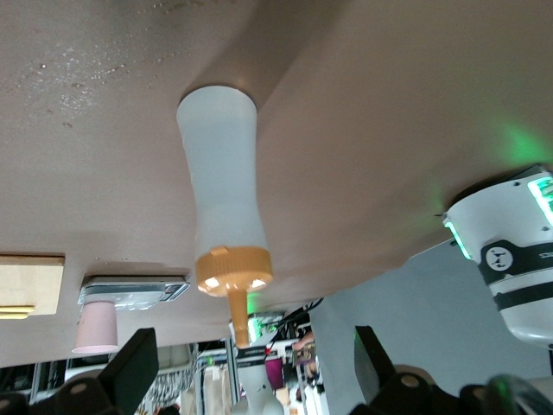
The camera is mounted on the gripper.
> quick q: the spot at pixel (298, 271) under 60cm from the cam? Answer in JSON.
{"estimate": false}
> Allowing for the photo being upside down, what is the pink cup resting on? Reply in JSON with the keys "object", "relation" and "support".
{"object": "pink cup", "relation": "on", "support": "flat grey object"}
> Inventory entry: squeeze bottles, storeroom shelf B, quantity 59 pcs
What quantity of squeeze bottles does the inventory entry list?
The entry lists 59 pcs of squeeze bottles.
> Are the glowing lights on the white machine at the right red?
No, they are green.
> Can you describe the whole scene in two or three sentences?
The view is upside down, with a tabletop filling the upper part and several objects appearing to hang from it. A whitish squeeze bottle with an orange nozzle cap is in the middle, with a pink cup and a pale wooden item to the left and a white machine with green lights to the right. Dark gripper parts show along the bottom edge, and a cluttered background is visible behind the table.
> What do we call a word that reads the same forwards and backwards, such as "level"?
It is called a palindrome.
